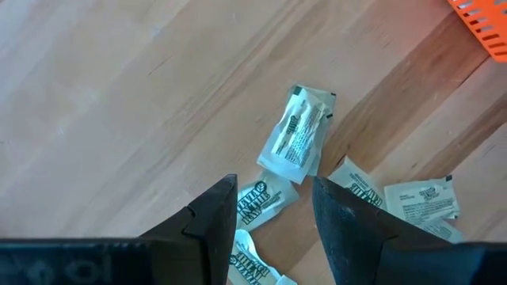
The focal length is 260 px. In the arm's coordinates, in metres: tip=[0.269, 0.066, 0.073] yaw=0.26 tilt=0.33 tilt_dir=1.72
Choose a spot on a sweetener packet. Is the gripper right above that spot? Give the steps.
Sweetener packet: pixel (421, 201)
Spot straight below the gripper: (266, 170)
Offset right in the picture ≈ 0.111 m
Offset up in the picture ≈ -0.022 m
Picture right, in the arm's axes = (cos(yaw), sin(yaw)) = (cos(0.26), sin(0.26)) = (0.966, 0.257)
Picture up, in the arm's axes = (-sin(yaw), cos(yaw)) = (-0.257, 0.966)
Move = offset right × picture right + offset up × picture up = 0.111 × (0.966, 0.257) + (-0.022) × (-0.257, 0.966) = (0.113, 0.007) m
Goal = tip + move = (0.269, 0.066) + (0.113, 0.007) = (0.382, 0.073) m
Length of the move = √(0.113² + 0.007²) = 0.113 m
Lined up (within 0.02 m)? 0.113 ≥ 0.02, so no
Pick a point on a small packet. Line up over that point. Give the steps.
Small packet: pixel (266, 195)
Spot straight below the gripper: (266, 170)
Offset right in the picture ≈ 0.000 m
Offset up in the picture ≈ -0.019 m
Picture right, in the arm's axes = (cos(yaw), sin(yaw)) = (cos(0.26), sin(0.26)) = (0.966, 0.257)
Picture up, in the arm's axes = (-sin(yaw), cos(yaw)) = (-0.257, 0.966)
Move = offset right × picture right + offset up × picture up = 0.000 × (0.966, 0.257) + (-0.019) × (-0.257, 0.966) = (0.005, -0.018) m
Goal = tip + move = (0.269, 0.066) + (0.005, -0.018) = (0.274, 0.048) m
Length of the move = √(0.005² + (-0.018)²) = 0.019 m
Lined up already (within 0.02 m)? 0.019 < 0.02, so yes
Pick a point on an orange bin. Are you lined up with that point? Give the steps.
Orange bin: pixel (483, 13)
Spot straight below the gripper: (266, 170)
Offset right in the picture ≈ 0.136 m
Offset up in the picture ≈ 0.102 m
Picture right, in the arm's axes = (cos(yaw), sin(yaw)) = (cos(0.26), sin(0.26)) = (0.966, 0.257)
Picture up, in the arm's axes = (-sin(yaw), cos(yaw)) = (-0.257, 0.966)
Move = offset right × picture right + offset up × picture up = 0.136 × (0.966, 0.257) + 0.102 × (-0.257, 0.966) = (0.105, 0.133) m
Goal = tip + move = (0.269, 0.066) + (0.105, 0.133) = (0.374, 0.199) m
Length of the move = √(0.105² + 0.133²) = 0.169 m
Lined up (within 0.02 m)? 0.169 ≥ 0.02, so no
